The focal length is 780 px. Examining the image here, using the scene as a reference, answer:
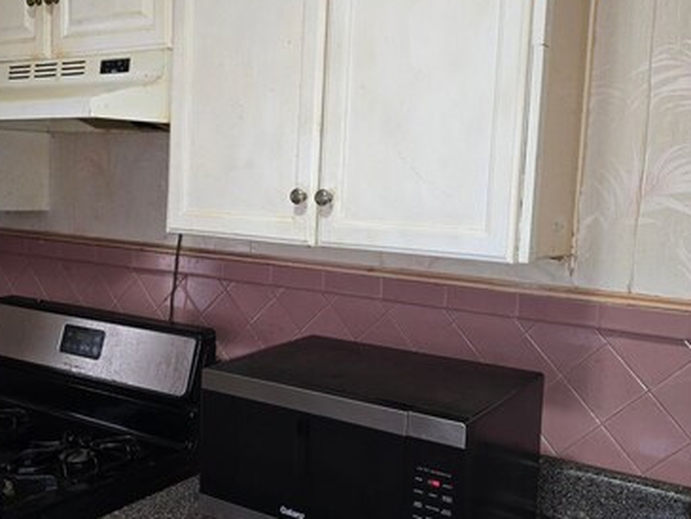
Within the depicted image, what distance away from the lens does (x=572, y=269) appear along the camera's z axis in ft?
4.61

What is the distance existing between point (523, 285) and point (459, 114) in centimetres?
39

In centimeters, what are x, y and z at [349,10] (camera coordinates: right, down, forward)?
(1, -41, 128)

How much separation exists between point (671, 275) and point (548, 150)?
1.03 feet

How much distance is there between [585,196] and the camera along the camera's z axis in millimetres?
1390

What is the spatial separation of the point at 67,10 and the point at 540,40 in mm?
992

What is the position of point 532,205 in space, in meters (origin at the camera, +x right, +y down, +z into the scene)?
(0.28, -0.08, 1.18)

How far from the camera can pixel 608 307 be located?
137 cm

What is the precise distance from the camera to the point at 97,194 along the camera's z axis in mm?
2007

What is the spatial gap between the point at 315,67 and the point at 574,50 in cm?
43

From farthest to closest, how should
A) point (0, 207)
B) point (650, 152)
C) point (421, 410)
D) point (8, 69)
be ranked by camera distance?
point (0, 207), point (8, 69), point (650, 152), point (421, 410)

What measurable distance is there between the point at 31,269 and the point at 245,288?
76 centimetres

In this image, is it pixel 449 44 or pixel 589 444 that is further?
pixel 589 444

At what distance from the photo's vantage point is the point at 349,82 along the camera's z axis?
1.29 m

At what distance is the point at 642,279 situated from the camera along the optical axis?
136 centimetres

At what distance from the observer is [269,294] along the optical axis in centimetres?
174

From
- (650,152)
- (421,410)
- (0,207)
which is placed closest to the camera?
(421,410)

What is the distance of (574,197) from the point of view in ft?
4.54

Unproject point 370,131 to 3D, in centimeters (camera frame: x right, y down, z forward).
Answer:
(4, -21, 128)

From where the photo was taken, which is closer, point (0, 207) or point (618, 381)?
point (618, 381)

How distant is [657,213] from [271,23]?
732 mm

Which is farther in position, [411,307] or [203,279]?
[203,279]

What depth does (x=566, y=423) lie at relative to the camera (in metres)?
1.44
